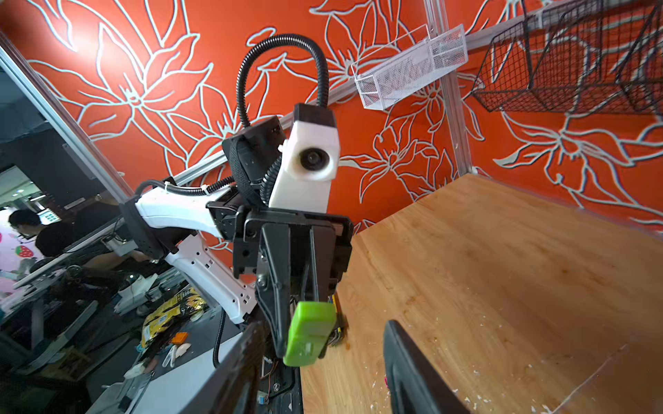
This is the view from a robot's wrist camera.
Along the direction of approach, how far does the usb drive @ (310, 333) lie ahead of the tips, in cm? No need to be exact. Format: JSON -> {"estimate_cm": 1}
